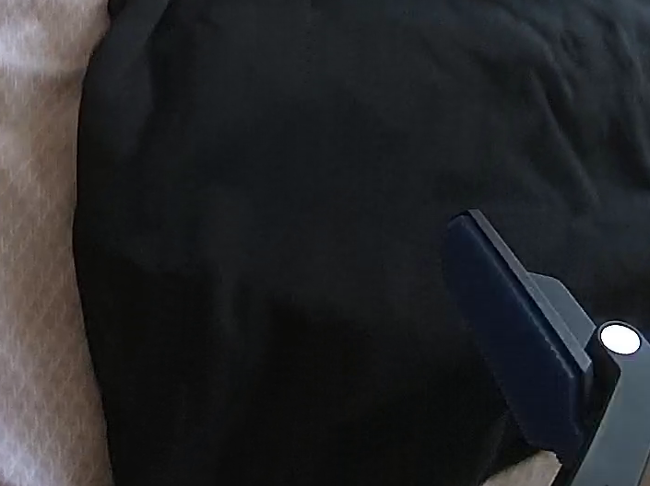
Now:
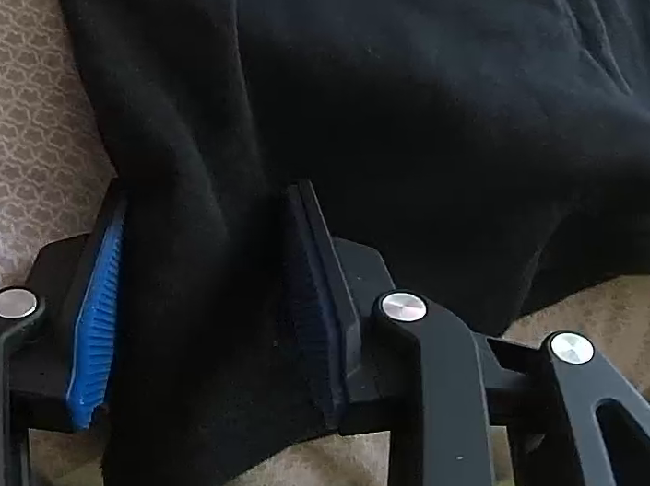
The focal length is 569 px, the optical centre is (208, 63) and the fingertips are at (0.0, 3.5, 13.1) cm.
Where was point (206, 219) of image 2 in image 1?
[202, 446]
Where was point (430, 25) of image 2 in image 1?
[401, 261]
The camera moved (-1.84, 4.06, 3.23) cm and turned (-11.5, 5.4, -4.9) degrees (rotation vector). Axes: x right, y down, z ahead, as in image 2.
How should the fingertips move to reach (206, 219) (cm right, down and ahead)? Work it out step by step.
Same point in image 1: (202, 446)
Lens distortion: too large to triangulate
Estimated depth ≈ 10.2 cm
Right of the camera = (x - centre x) * depth / focal length = (206 - 208) * 10.2 / 569 = 0.0 cm
Down from the camera = (y - centre y) * depth / focal length = (219 - 63) * 10.2 / 569 = 2.8 cm
From the fingertips = (right, down, depth) - fingertips = (0.0, 2.8, 10.2) - (0.0, 3.5, 13.1) = (0.0, -0.7, -2.9) cm
Would the fingertips close on that exact spot? maybe
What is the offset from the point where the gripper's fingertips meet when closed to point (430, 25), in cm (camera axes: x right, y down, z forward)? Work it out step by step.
Same point in image 1: (401, 261)
Lens distortion: too large to triangulate
Estimated depth ≈ 13.8 cm
Right of the camera ≈ 5.7 cm
Down from the camera ≈ -1.0 cm
From the fingertips = (right, down, depth) - fingertips = (5.7, -1.0, 13.8) - (0.0, 3.5, 13.1) = (5.7, -4.5, 0.7) cm
Would the fingertips close on that exact spot? no
